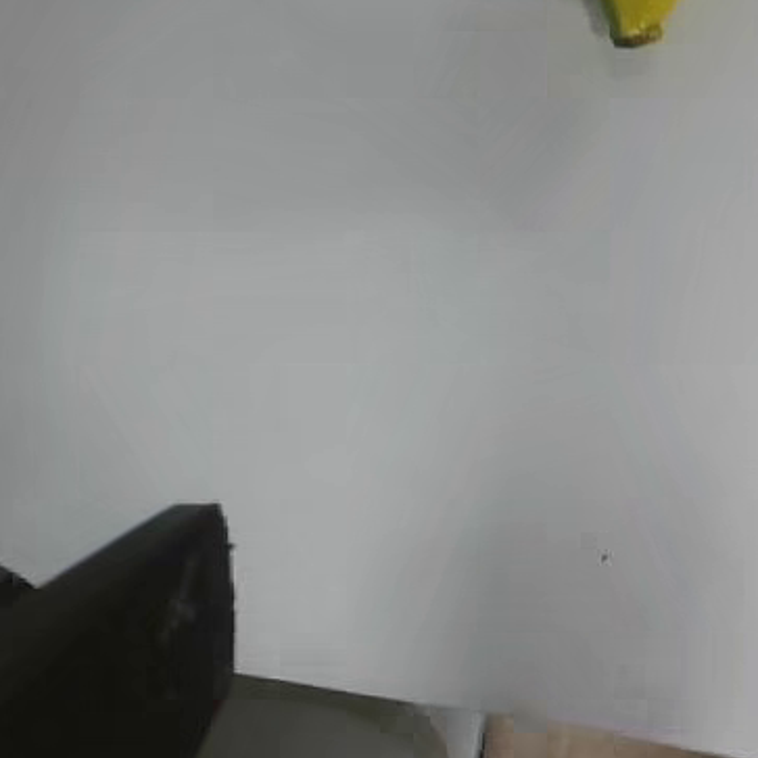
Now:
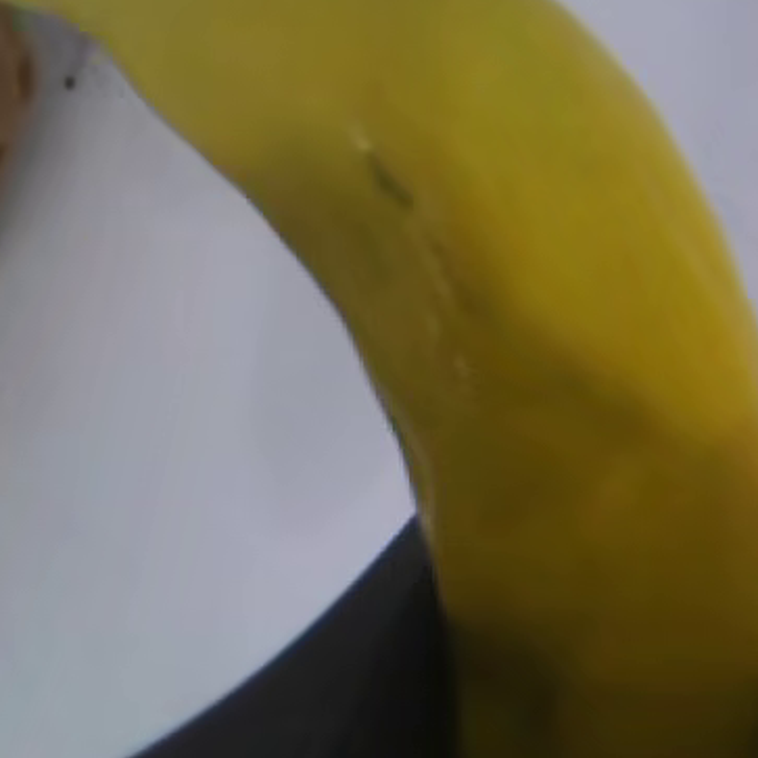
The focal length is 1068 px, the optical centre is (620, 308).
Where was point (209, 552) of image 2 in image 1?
out of view
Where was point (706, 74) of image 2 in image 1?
out of view
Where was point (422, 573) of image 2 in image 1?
on the gripper
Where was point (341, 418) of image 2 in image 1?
out of view
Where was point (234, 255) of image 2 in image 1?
out of view
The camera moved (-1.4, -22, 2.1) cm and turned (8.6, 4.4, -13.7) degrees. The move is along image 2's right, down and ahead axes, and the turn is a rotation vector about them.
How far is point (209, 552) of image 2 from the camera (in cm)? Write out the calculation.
Match in image 1: out of view, so can't triangulate
Depth by eye ≈ 29.9 cm
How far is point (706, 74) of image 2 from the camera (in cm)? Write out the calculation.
Match in image 1: out of view, so can't triangulate
Depth by eye ≈ 32.2 cm
